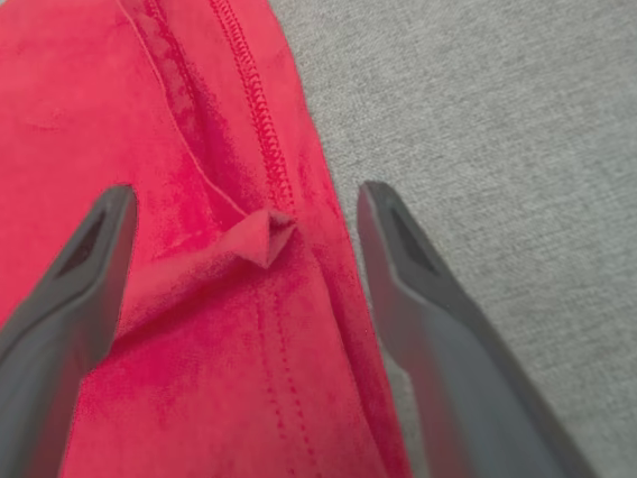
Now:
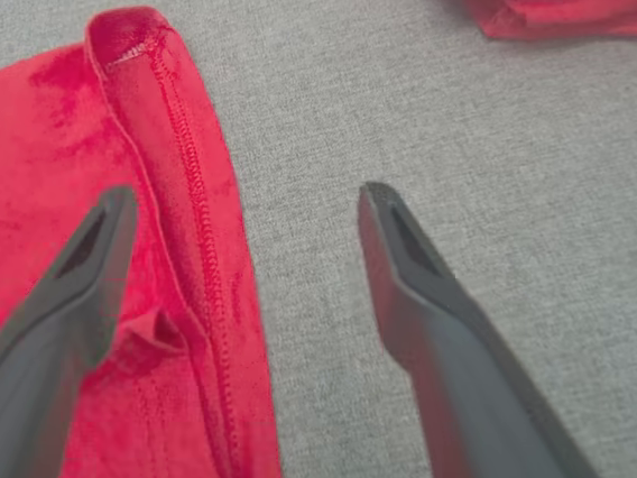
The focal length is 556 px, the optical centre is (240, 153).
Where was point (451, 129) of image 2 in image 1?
out of view
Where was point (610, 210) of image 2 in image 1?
out of view
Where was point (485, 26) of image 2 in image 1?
out of view
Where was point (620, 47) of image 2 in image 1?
out of view
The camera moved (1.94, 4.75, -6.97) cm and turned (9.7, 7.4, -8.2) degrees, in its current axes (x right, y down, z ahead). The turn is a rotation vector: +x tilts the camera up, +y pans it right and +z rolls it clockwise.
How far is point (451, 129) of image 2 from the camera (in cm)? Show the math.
Match in image 1: out of view, so can't triangulate
Depth ≈ 18.5 cm
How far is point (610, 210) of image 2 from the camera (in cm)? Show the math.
Match in image 1: out of view, so can't triangulate
Depth ≈ 16.2 cm
